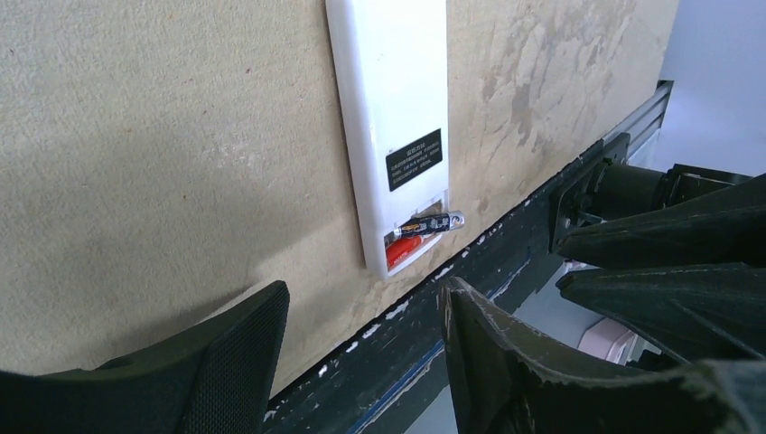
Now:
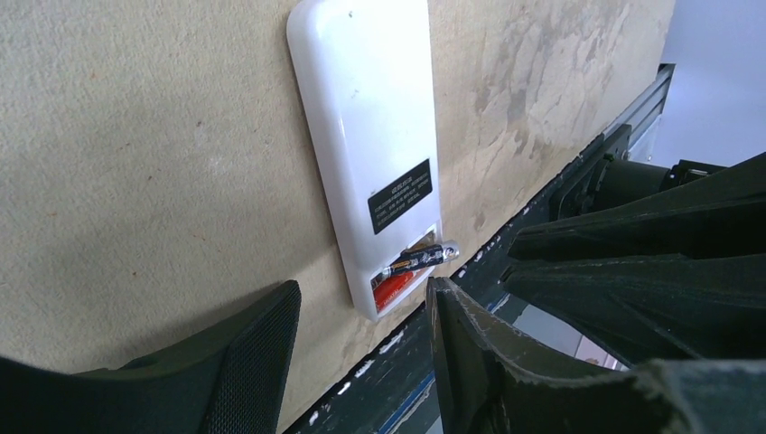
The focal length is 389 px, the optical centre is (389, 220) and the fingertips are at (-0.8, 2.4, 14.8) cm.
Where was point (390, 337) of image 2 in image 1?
[396, 305]
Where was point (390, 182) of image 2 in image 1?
[406, 144]
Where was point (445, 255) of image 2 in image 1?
[451, 223]
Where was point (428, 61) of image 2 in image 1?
[444, 44]
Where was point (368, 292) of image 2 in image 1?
[381, 250]
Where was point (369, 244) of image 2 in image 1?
[385, 200]
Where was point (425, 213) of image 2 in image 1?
[434, 180]
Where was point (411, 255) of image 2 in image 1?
[420, 220]
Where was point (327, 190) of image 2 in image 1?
[349, 145]
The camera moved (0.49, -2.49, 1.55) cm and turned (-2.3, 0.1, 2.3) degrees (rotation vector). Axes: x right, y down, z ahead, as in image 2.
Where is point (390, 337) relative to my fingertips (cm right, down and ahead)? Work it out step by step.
In image 1: (396, 305)
Lens distortion: small
Without the rotation = (396, 305) rotated by (2.3, -0.1, -2.3) degrees = (398, 288)
Parallax in y = 288 - 337 = -49 px
Pixels from centre = 288 - 220 = 68 px
Depth = (focal length * move down - pixels from centre * move ahead) / parallax = (389 * (-2.49) - 68 * 1.55) / (-49) = (-968.61 - 105.4) / (-49) = -1074.01 / (-49) = 21.9 cm
Right of the camera = (x - centre x) * depth / focal length = (390 - 389) * 21.9 / 389 = 0.1 cm
Down from the camera = (y - centre y) * depth / focal length = (337 - 220) * 21.9 / 389 = 6.6 cm
From the fingertips = (right, down, depth) - fingertips = (0.1, 6.6, 21.9) - (-0.8, 2.4, 14.8) = (0.9, 4.2, 7.1) cm
Would closing now pinch that exact spot? no
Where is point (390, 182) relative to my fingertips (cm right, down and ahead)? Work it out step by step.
In image 1: (406, 144)
Lens distortion: small
Without the rotation = (406, 144) rotated by (2.3, -0.1, -2.3) degrees = (402, 127)
Parallax in y = 127 - 182 = -55 px
Pixels from centre = 127 - 220 = -93 px
Depth = (focal length * move down - pixels from centre * move ahead) / parallax = (389 * (-2.49) - (-93) * 1.55) / (-55) = (-968.61 - (-144.15)) / (-55) = -824.46 / (-55) = 15.0 cm
Right of the camera = (x - centre x) * depth / focal length = (390 - 389) * 15.0 / 389 = 0.0 cm
Down from the camera = (y - centre y) * depth / focal length = (182 - 220) * 15.0 / 389 = -1.5 cm
From the fingertips = (right, down, depth) - fingertips = (0.0, -1.5, 15.0) - (-0.8, 2.4, 14.8) = (0.8, -3.9, 0.2) cm
Would closing now pinch that exact spot? no
